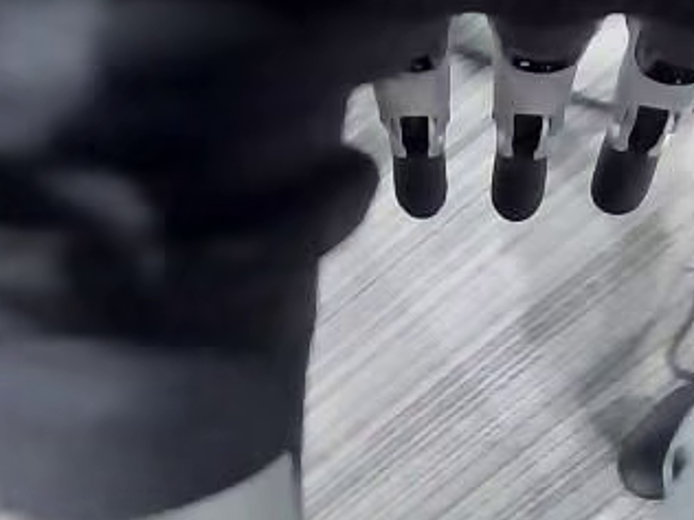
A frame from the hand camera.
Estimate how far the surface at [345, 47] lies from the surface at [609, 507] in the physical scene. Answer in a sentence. The distance from the surface at [609, 507] to the surface at [345, 47] is 53.4 cm.
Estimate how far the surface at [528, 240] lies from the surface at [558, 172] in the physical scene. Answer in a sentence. The distance from the surface at [558, 172] to the surface at [528, 240] is 6.9 cm.
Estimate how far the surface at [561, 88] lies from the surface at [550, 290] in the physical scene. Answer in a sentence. The distance from the surface at [550, 290] to the surface at [561, 88] is 43.2 cm.
